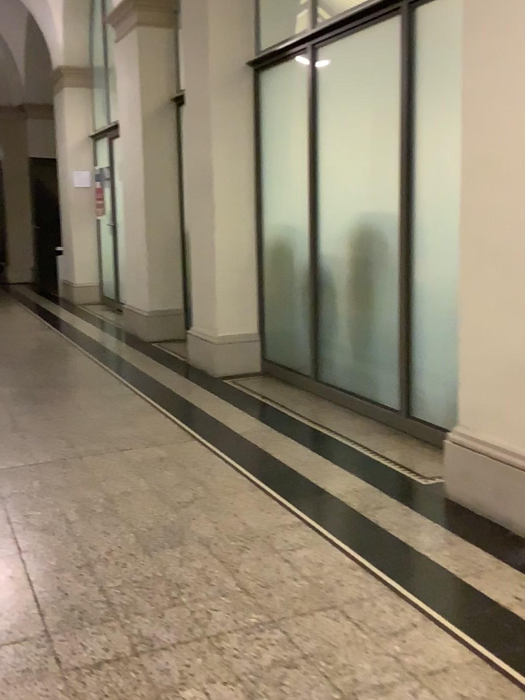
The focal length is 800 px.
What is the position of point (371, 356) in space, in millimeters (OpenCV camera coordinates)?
(596, 32, 4431)

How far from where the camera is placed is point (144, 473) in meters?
3.62

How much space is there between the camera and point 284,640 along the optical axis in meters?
2.24

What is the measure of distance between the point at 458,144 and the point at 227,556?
1804 mm

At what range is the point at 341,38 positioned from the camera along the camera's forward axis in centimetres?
440

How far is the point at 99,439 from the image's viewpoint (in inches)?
162

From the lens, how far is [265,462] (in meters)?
3.74

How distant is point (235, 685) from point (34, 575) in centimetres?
91

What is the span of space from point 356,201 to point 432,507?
1.87 m

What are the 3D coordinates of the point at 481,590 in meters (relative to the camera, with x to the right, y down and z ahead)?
(0.66, 0.72, 2.50)

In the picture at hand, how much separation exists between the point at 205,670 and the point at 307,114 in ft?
11.6

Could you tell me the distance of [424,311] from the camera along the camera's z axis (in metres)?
3.95

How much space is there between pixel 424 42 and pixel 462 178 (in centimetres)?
106

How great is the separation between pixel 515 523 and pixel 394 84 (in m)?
2.19

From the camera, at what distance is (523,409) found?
2893mm

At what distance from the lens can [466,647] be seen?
7.19ft

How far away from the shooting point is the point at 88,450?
3938 millimetres

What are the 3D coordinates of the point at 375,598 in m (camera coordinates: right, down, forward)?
(0.34, 0.74, 2.46)
